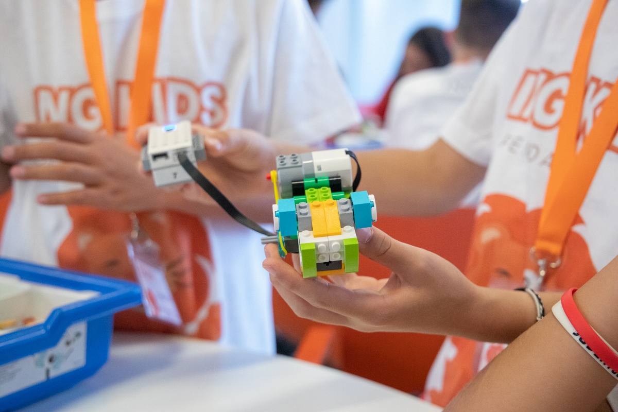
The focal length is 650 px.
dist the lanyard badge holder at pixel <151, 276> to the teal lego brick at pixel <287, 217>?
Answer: 25.3 cm.
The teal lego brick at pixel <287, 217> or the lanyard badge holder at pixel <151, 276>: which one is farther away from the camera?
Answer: The lanyard badge holder.
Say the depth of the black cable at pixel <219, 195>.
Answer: 41.1 cm.
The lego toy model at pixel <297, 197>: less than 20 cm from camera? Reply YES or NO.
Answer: NO.
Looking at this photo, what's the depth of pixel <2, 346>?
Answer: 40.6 cm.
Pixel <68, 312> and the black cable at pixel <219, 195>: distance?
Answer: 13.7 cm.
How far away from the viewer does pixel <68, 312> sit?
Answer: 44.3 cm.
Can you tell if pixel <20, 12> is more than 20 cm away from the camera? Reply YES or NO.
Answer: YES.
